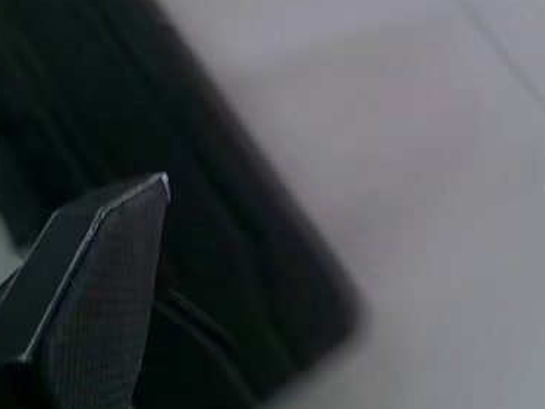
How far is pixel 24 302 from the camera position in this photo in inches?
2.48

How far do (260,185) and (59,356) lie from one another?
138 millimetres

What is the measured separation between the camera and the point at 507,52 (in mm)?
298

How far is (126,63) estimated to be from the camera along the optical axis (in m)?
0.202

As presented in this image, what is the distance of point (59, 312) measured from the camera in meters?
0.062

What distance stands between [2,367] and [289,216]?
5.54 inches

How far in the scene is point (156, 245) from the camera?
97 millimetres

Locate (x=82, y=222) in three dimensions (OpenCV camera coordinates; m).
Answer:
(-0.024, 0.002, 0.074)

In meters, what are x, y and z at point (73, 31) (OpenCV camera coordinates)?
(-0.071, -0.062, 0.202)

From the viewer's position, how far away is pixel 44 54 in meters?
0.196

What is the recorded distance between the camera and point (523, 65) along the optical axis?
0.296 m

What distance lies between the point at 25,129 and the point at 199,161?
0.056m

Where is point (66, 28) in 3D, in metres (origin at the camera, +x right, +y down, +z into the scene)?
(-0.073, -0.063, 0.202)

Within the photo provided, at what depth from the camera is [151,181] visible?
0.096m

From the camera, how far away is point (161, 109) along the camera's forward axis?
19.8cm
